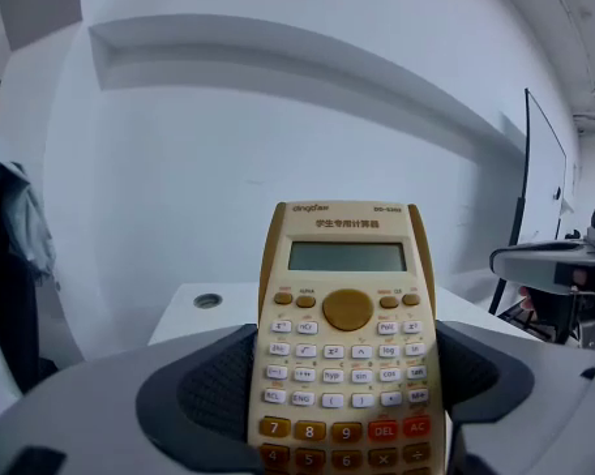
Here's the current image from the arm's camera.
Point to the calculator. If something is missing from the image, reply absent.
(346, 336)
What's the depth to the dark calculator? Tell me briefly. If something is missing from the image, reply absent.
absent
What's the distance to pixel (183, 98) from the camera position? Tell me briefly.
Roughly 52.1 cm.
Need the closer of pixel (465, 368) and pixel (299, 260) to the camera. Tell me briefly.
Pixel (465, 368) sits closer.
